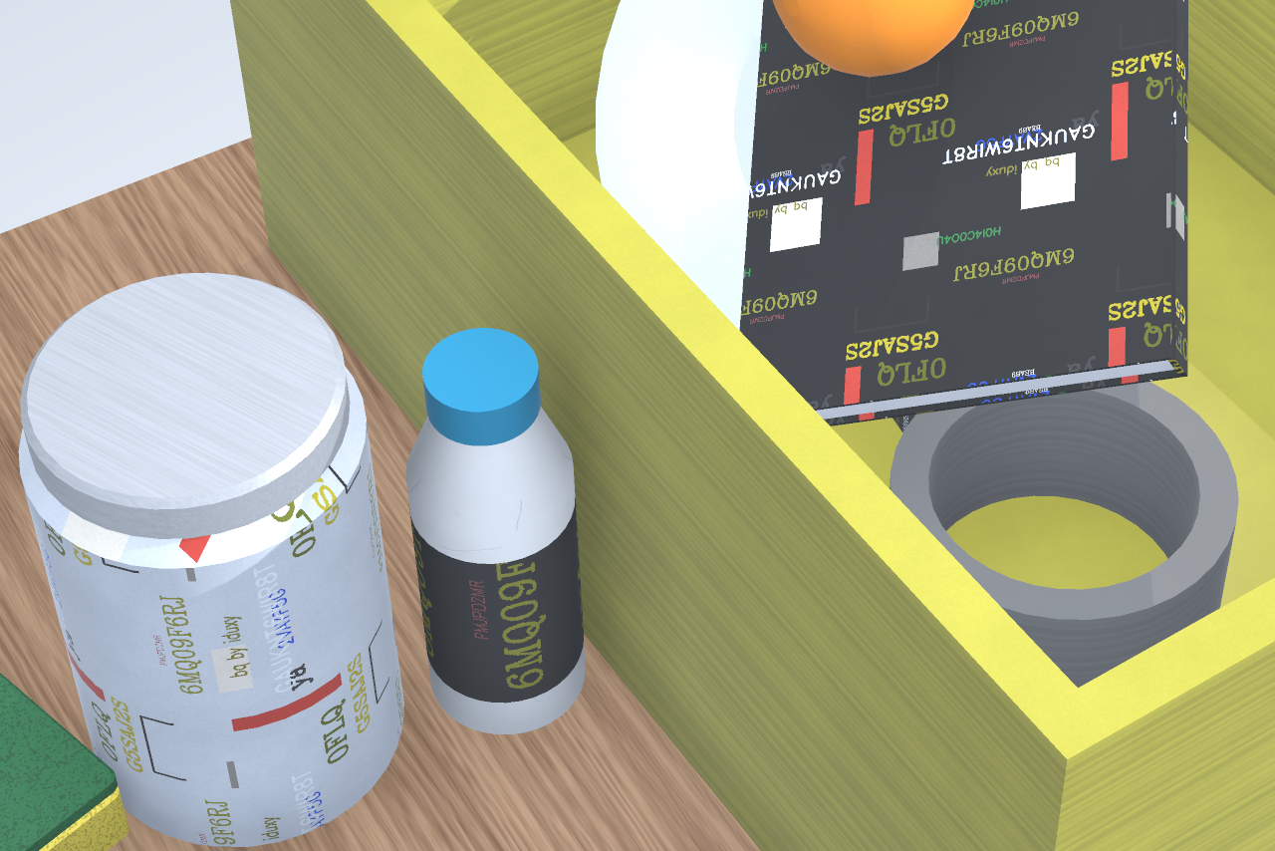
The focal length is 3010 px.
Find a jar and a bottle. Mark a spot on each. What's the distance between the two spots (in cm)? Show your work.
Jar: at (215, 555), depth ≈ 73.6 cm
Bottle: at (495, 538), depth ≈ 79.2 cm
Difference across the image ≈ 6.6 cm
Depth difference = 79.2 - 73.6 = 5.6 cm
Total distance = √(difference across the image² + depth difference²) = √(6.6² + 5.6²) = 8.7 cm
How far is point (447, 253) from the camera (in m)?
0.841
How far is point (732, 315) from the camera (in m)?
0.914
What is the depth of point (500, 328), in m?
0.829
